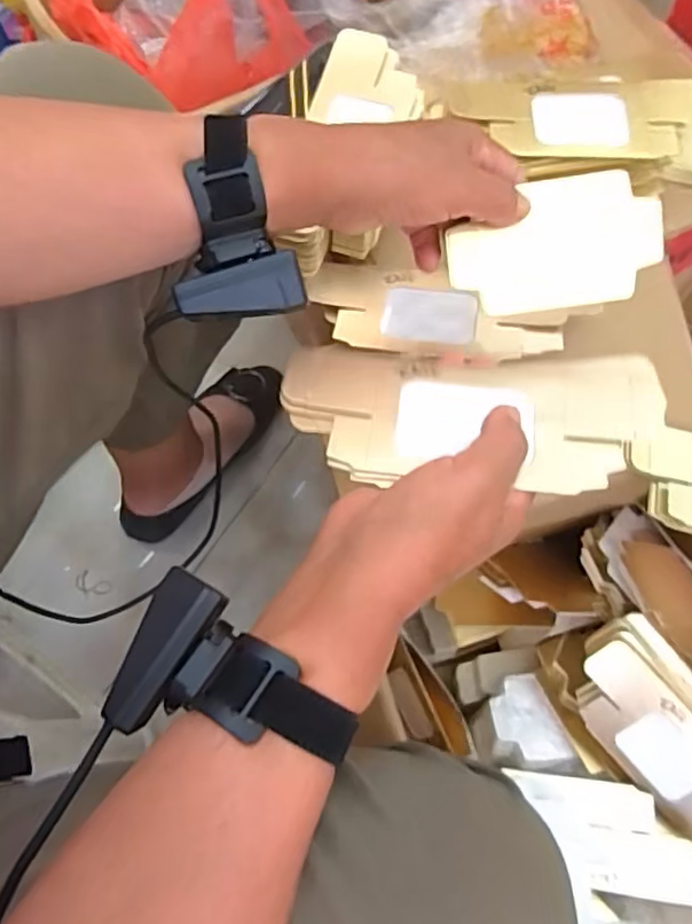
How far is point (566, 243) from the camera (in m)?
0.422
